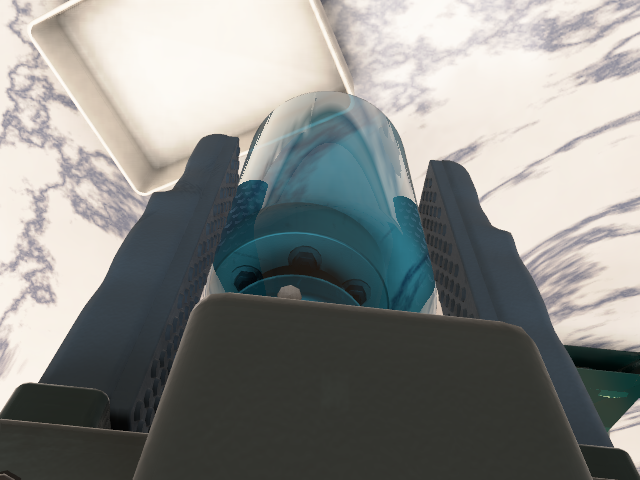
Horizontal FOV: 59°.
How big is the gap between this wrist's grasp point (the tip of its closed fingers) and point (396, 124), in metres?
0.267

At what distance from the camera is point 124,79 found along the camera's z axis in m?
0.405

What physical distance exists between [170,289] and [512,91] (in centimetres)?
36.5

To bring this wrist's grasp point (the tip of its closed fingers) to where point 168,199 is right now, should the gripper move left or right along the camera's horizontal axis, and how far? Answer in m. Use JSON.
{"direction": "left", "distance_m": 0.037}

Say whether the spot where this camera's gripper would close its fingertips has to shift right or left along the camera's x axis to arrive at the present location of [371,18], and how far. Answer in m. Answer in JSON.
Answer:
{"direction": "right", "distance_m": 0.031}

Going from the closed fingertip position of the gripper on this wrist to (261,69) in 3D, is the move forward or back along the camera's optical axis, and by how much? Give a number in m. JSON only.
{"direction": "forward", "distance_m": 0.231}

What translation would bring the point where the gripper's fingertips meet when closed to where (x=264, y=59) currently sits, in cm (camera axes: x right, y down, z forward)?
(-4.2, -10.6, 22.8)

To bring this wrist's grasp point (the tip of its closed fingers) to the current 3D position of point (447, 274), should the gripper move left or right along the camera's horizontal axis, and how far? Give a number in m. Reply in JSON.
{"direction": "right", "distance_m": 0.026}

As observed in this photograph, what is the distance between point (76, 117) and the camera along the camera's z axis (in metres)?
0.424

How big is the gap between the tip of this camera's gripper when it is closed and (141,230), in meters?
0.068

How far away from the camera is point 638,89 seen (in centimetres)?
40.3

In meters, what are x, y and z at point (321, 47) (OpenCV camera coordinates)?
(0.001, -0.132, 0.390)

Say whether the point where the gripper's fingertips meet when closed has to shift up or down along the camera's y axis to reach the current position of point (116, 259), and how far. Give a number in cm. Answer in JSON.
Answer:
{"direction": "down", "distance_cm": 2.3}

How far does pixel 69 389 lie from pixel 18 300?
0.507m

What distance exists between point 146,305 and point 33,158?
1.329 ft

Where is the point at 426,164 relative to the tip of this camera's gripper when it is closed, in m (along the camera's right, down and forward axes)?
(0.079, -0.039, 0.270)

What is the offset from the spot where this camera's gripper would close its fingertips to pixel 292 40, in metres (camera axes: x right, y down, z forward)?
(-0.022, -0.117, 0.220)

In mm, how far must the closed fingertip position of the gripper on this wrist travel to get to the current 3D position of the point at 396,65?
257

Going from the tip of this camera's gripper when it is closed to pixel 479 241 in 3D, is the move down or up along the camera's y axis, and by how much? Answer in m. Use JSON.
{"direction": "down", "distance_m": 0.020}

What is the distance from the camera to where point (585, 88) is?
403mm
